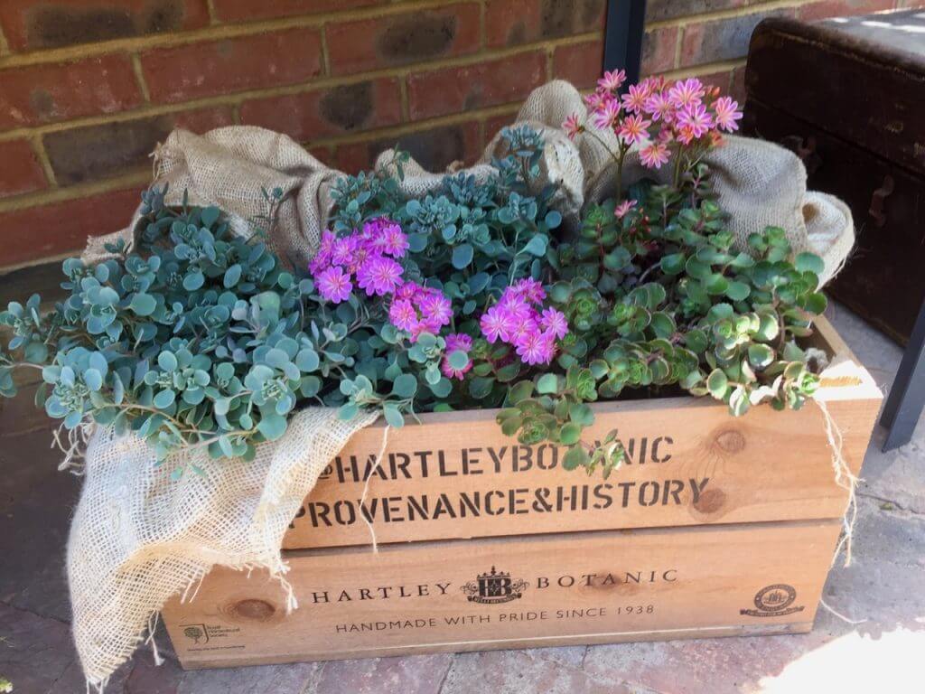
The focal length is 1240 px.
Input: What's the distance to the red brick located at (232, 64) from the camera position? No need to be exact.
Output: approx. 1.21 m
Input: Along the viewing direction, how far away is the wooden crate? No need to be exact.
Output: approx. 0.94 m
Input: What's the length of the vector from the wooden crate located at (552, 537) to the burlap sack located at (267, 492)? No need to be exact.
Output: approx. 0.23 m
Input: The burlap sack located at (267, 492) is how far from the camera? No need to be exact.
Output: approx. 0.86 m
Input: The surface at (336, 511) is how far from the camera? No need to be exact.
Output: approx. 0.92 m
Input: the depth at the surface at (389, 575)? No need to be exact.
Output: approx. 0.96 m
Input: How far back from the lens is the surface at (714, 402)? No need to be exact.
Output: approx. 0.88 m
